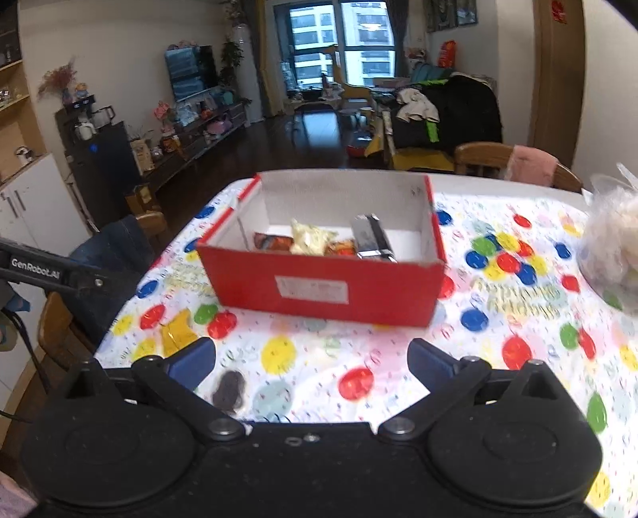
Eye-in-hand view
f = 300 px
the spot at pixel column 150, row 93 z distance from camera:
7.9ft
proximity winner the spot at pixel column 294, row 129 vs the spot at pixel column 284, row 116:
The spot at pixel column 294, row 129
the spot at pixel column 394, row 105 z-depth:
6.1ft
